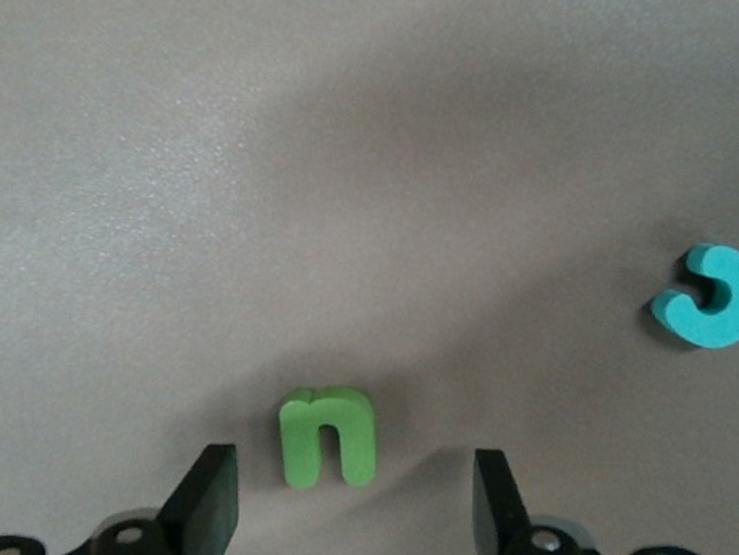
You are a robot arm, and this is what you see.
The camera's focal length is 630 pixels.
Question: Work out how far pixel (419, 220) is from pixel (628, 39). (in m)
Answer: approx. 0.067 meters

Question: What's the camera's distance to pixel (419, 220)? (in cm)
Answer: approx. 15.5 centimeters

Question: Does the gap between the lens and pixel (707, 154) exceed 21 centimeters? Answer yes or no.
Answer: no

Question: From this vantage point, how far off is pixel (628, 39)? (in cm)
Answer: approx. 14.6 centimeters

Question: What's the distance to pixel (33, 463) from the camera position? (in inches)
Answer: approx. 6.7 inches

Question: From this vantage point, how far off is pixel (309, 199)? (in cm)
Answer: approx. 15.5 centimeters

